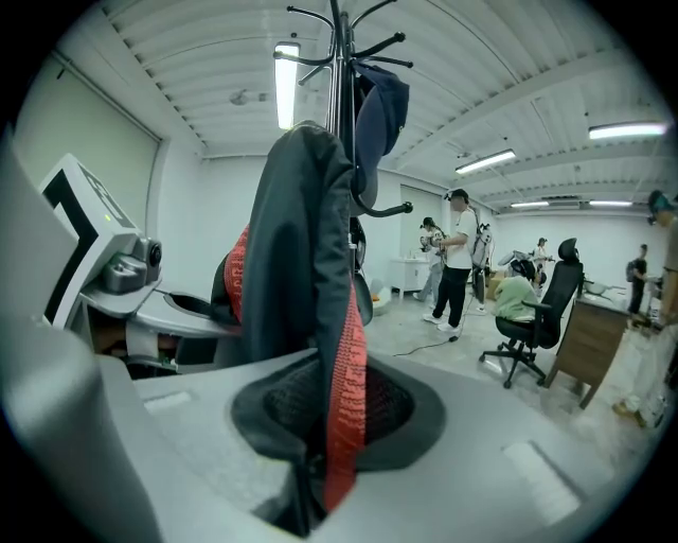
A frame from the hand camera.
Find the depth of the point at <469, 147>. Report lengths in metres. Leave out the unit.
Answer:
1.94
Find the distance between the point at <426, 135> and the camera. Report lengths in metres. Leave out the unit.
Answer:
2.00
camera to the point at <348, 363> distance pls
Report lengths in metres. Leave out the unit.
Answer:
0.08
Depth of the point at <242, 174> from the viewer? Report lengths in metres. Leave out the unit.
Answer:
2.43
